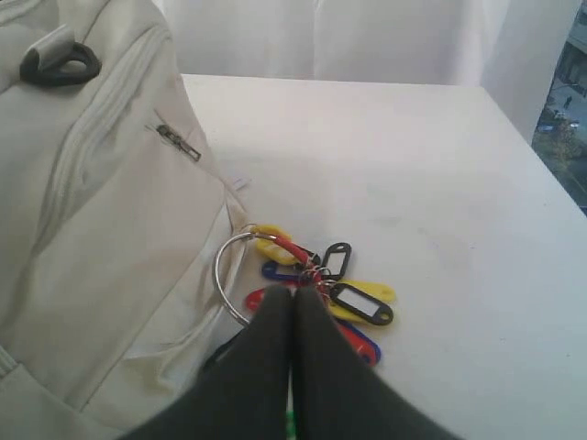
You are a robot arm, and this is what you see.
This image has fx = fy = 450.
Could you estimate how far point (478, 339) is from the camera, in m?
0.320 meters
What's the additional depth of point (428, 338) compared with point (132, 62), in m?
0.063 meters
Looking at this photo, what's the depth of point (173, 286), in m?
0.298 meters
